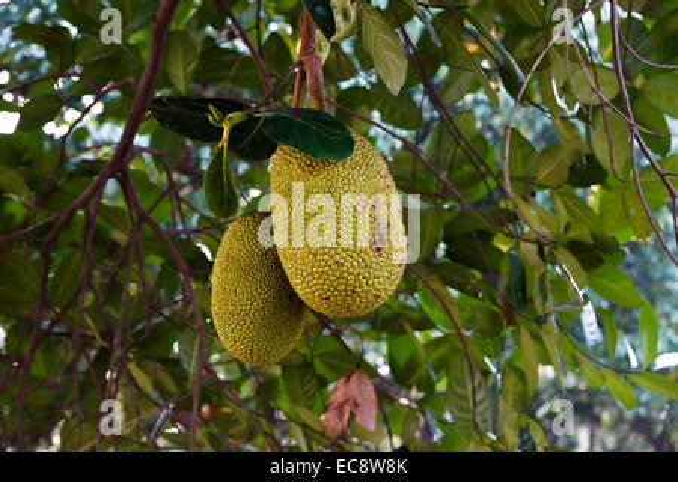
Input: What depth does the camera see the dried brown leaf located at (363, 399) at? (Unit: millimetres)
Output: 2223
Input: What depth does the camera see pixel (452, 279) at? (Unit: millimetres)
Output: 2622
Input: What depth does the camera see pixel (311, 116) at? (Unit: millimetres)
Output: 1709
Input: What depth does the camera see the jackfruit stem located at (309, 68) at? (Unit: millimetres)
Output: 1892
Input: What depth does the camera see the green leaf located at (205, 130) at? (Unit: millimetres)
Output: 1784
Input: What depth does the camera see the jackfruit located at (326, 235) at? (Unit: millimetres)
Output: 1741
